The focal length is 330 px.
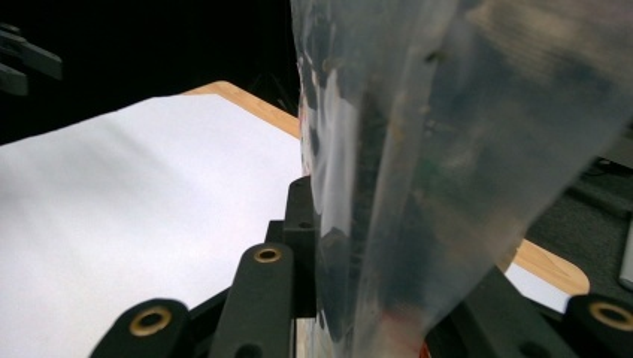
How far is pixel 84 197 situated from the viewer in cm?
44.8

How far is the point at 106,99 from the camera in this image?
3.624 ft

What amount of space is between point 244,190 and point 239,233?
0.082 m

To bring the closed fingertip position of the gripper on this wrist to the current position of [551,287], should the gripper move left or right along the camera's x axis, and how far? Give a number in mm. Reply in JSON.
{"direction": "right", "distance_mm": 280}

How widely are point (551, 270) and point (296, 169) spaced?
0.384 meters

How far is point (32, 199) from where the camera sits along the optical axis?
44.0cm

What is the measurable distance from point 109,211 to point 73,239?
5.3cm

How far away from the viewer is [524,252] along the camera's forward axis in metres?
0.448

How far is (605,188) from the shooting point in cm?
162.9

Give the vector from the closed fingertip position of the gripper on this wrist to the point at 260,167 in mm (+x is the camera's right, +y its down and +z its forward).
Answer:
(-98, -25, 410)

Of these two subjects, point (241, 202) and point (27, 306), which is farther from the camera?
point (241, 202)

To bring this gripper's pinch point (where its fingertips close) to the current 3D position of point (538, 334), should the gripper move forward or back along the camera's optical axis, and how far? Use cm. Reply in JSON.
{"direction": "back", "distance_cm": 6.1}

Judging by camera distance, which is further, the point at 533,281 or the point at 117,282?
the point at 533,281

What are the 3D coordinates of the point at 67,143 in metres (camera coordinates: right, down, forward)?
(-0.412, -0.058, 0.534)

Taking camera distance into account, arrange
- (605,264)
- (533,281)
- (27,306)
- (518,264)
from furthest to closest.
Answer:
(605,264) > (518,264) > (533,281) > (27,306)

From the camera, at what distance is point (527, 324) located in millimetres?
54

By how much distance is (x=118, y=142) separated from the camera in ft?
1.793

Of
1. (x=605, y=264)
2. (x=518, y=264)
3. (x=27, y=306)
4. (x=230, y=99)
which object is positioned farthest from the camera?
(x=605, y=264)

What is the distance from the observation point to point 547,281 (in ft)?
1.358

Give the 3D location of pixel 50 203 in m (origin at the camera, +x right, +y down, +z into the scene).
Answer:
(-0.360, 0.033, 0.436)

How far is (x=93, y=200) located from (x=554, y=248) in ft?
5.180

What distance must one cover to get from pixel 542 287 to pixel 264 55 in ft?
5.069

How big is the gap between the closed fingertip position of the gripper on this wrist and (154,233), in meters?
0.372

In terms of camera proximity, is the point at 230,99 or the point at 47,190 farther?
the point at 230,99

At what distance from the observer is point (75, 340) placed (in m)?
0.310

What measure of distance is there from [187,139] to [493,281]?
0.574 metres

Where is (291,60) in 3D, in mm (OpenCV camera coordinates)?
(-124, -608, 1658)
